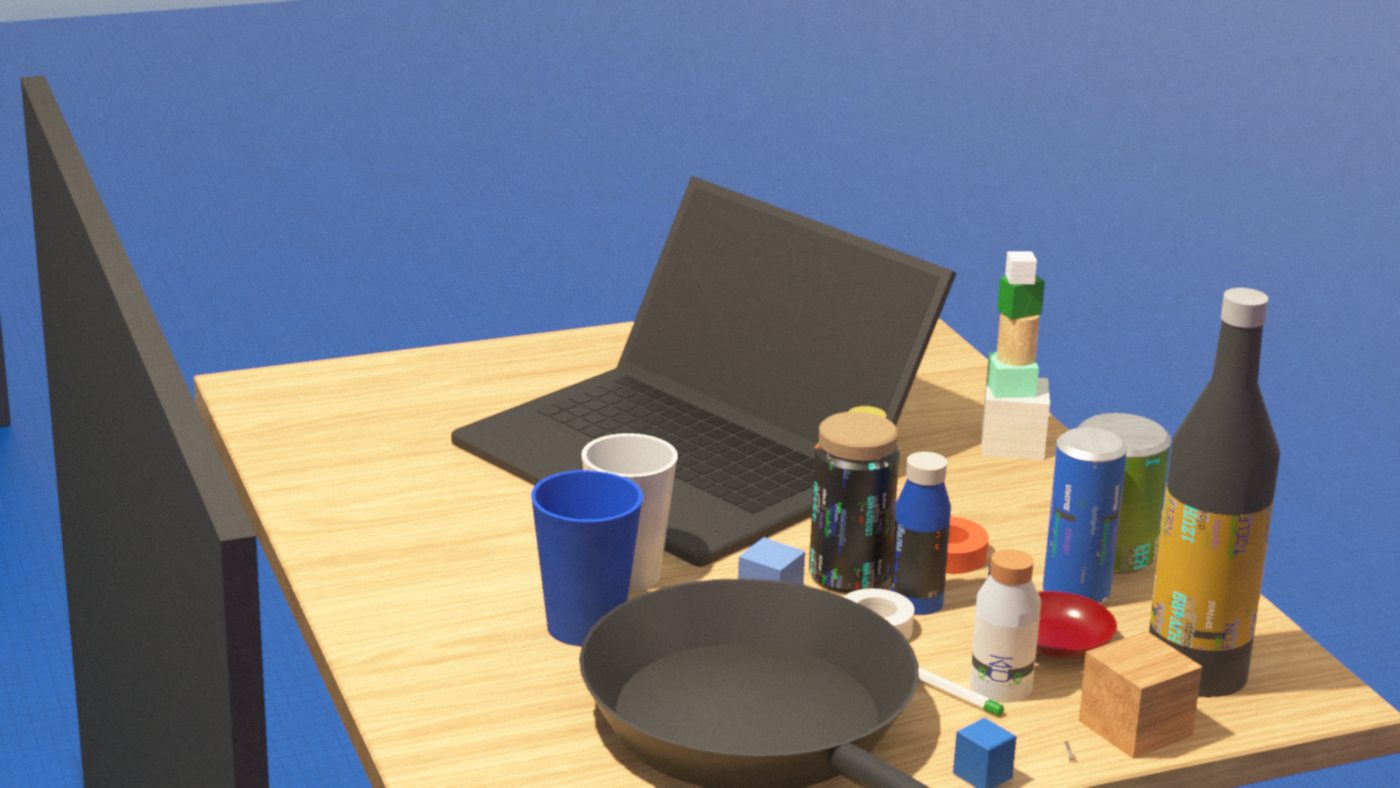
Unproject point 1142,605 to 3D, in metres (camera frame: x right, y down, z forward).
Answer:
(0.344, 0.164, 1.922)

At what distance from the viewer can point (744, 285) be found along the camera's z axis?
86.63 inches

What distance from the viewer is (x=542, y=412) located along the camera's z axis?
2.176m

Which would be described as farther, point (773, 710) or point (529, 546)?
point (529, 546)

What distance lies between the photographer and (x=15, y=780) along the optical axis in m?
3.025

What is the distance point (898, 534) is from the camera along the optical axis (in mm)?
1881

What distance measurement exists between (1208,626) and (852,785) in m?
0.294

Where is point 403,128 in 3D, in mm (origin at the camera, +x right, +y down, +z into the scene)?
(-633, -567, 5275)

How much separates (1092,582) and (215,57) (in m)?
4.145

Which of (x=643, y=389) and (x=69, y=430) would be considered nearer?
(x=69, y=430)

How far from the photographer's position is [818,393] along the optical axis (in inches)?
83.80

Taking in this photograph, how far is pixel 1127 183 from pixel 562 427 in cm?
314.6

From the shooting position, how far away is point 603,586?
1815 mm

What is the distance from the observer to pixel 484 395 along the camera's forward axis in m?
2.235

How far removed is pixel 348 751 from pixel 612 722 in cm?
148.1

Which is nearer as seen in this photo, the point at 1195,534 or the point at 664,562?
the point at 1195,534

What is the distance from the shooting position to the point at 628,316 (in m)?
4.389
